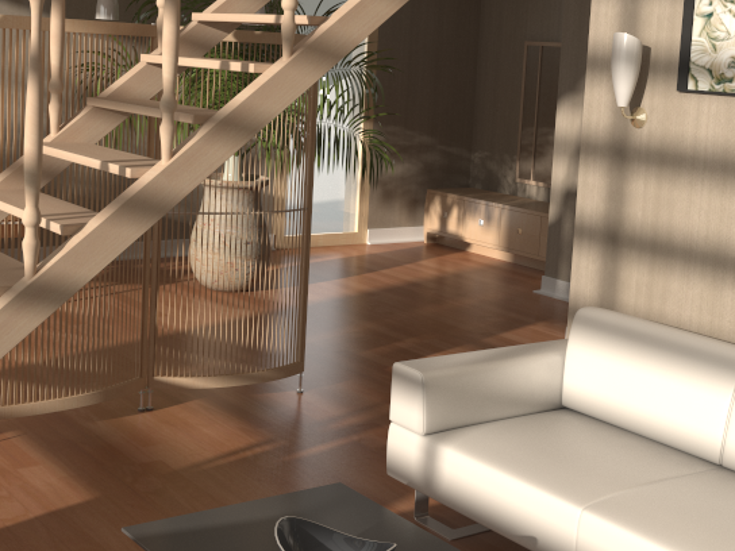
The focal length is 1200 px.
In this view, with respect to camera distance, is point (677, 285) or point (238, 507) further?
point (677, 285)

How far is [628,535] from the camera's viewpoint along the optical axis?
3184 millimetres

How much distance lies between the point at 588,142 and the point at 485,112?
18.2 feet

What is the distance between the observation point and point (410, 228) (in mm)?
10103

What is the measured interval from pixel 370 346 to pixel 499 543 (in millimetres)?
2585

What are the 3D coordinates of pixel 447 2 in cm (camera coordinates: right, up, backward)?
(67, 230, -991)

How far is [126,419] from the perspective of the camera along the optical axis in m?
5.10

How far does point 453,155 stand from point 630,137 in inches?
227

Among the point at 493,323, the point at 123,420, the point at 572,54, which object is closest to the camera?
the point at 123,420

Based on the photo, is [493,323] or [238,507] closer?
[238,507]

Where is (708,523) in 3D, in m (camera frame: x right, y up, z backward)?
(0.90, -0.66, -3.20)

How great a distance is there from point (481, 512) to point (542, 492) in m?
0.27

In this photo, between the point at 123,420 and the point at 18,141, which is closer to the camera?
the point at 123,420

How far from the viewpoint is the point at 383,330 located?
22.7ft

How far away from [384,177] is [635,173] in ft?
17.9

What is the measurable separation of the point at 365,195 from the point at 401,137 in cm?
59

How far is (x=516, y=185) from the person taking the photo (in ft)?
32.6

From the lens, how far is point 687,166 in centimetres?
431

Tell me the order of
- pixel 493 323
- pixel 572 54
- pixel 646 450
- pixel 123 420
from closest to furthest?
pixel 646 450, pixel 123 420, pixel 493 323, pixel 572 54

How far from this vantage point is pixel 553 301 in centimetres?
795

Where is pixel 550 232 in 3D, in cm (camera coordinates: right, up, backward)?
(125, 29, -812)

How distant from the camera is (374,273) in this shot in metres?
8.61

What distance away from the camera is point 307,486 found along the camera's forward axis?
444cm
